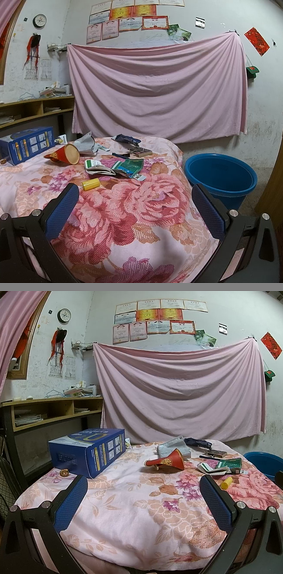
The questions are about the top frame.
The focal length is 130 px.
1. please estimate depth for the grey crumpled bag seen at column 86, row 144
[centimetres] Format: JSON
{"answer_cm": 34.6}
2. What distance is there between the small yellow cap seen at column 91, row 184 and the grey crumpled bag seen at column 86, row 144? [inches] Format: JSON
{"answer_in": 6.9}
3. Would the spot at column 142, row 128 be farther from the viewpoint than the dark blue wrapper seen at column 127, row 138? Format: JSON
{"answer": true}
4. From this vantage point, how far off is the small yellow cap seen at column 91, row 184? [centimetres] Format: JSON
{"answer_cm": 19.7}
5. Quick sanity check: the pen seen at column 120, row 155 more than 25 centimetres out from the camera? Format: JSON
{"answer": true}
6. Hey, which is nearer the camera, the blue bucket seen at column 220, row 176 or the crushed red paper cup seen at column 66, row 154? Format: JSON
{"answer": "crushed red paper cup"}
